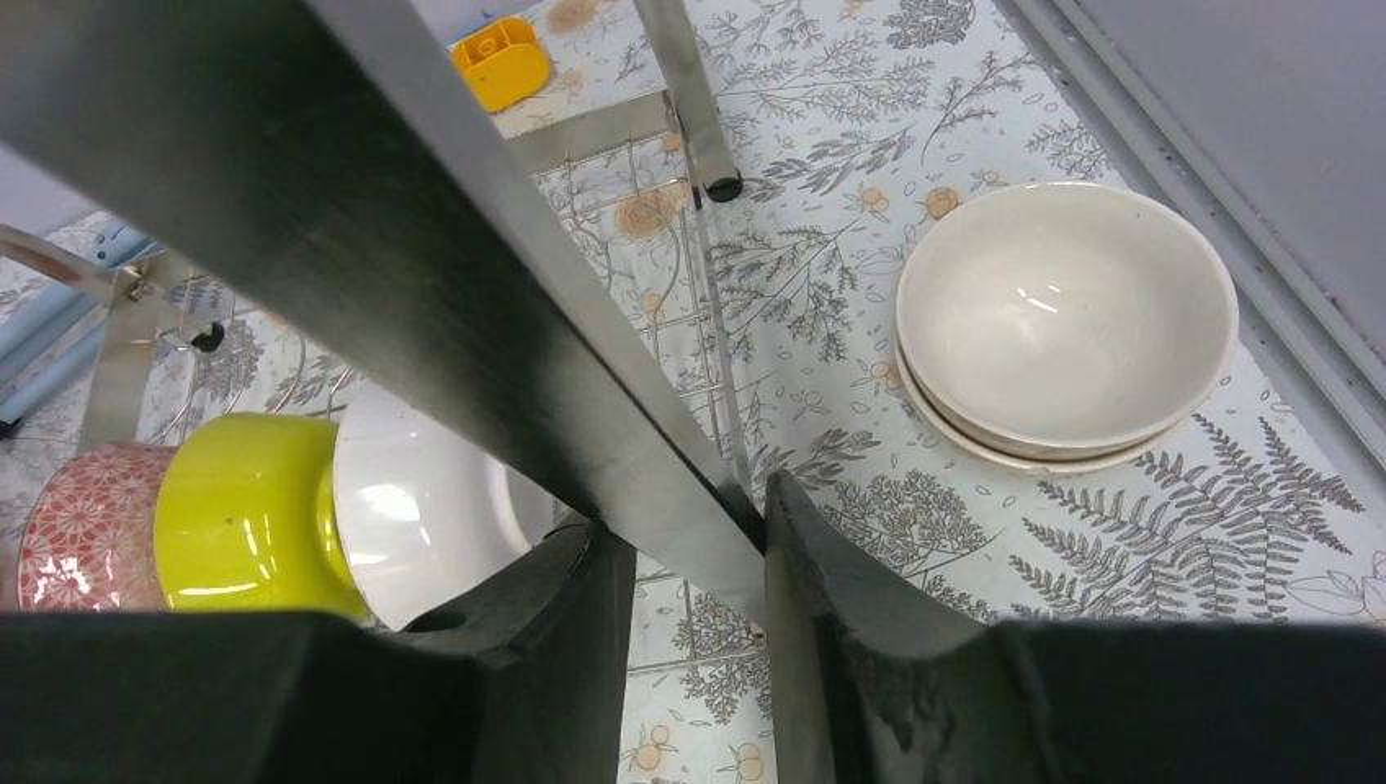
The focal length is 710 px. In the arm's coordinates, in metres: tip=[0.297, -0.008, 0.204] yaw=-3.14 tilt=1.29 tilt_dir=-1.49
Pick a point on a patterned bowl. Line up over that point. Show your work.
Patterned bowl: at (89, 534)
Where the gripper would land: (821, 600)
Gap right in the picture ≈ -0.266 m
Gap up in the picture ≈ 0.017 m
Picture right, in the arm's axes = (cos(yaw), sin(yaw)) = (cos(-3.14), sin(-3.14)) = (-1.000, -0.002)
Picture up, in the arm's axes = (-sin(yaw), cos(yaw)) = (0.002, -1.000)
Move = gap right * picture right + gap up * picture up = -0.266 * (-1.000, -0.002) + 0.017 * (0.002, -1.000) = (0.266, -0.016) m
Goal = tip + move = (0.297, -0.008) + (0.266, -0.016) = (0.563, -0.024) m
Length of the move = sqrt(0.266^2 + (-0.016)^2) = 0.266 m
Lined up before moving (within 0.02 m)? 0.266 >= 0.02, so no
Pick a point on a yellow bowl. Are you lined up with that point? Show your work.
Yellow bowl: at (247, 547)
Where the gripper would land: (821, 600)
Gap right in the picture ≈ -0.195 m
Gap up in the picture ≈ 0.010 m
Picture right, in the arm's axes = (cos(yaw), sin(yaw)) = (cos(-3.14), sin(-3.14)) = (-1.000, -0.002)
Picture up, in the arm's axes = (-sin(yaw), cos(yaw)) = (0.002, -1.000)
Move = gap right * picture right + gap up * picture up = -0.195 * (-1.000, -0.002) + 0.010 * (0.002, -1.000) = (0.195, -0.010) m
Goal = tip + move = (0.297, -0.008) + (0.195, -0.010) = (0.492, -0.018) m
Length of the move = sqrt(0.195^2 + (-0.010)^2) = 0.195 m
Lined up (within 0.02 m)? 0.195 >= 0.02, so no
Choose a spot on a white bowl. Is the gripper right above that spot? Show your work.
White bowl: at (1066, 298)
Where the gripper would land: (821, 600)
Gap right in the picture ≈ 0.117 m
Gap up in the picture ≈ 0.114 m
Picture right, in the arm's axes = (cos(yaw), sin(yaw)) = (cos(-3.14), sin(-3.14)) = (-1.000, -0.002)
Picture up, in the arm's axes = (-sin(yaw), cos(yaw)) = (0.002, -1.000)
Move = gap right * picture right + gap up * picture up = 0.117 * (-1.000, -0.002) + 0.114 * (0.002, -1.000) = (-0.117, -0.114) m
Goal = tip + move = (0.297, -0.008) + (-0.117, -0.114) = (0.180, -0.122) m
Length of the move = sqrt((-0.117)^2 + (-0.114)^2) = 0.163 m
Lined up (within 0.02 m)? 0.163 >= 0.02, so no
